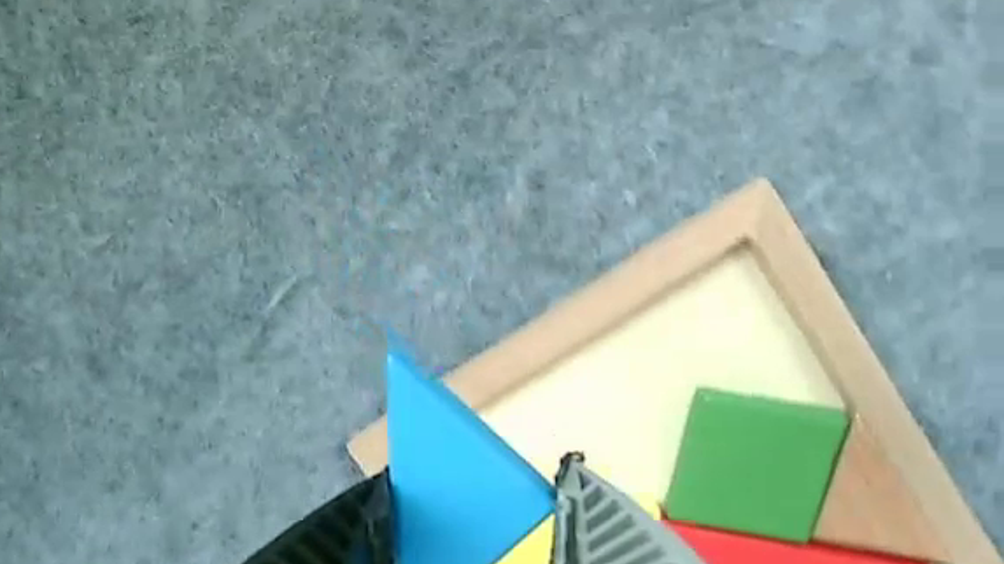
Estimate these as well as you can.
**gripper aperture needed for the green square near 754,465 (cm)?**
3.7 cm

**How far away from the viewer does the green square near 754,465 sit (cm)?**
19.5 cm

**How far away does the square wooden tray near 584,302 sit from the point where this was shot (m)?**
0.194 m

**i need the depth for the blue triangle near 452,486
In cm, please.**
12.5 cm

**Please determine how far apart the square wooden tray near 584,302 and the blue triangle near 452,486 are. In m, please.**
0.084 m

